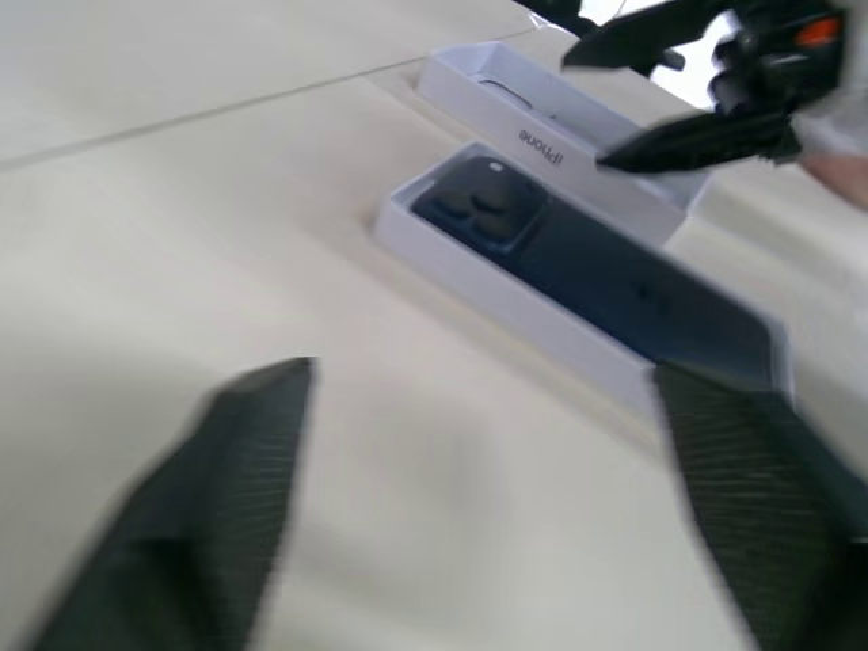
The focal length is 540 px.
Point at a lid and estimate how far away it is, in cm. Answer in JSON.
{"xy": [543, 133], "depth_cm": 29.5}
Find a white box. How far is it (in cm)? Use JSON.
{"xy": [505, 290], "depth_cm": 18.6}
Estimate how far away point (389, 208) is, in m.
0.193
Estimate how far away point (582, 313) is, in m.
0.182
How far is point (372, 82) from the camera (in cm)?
32.1
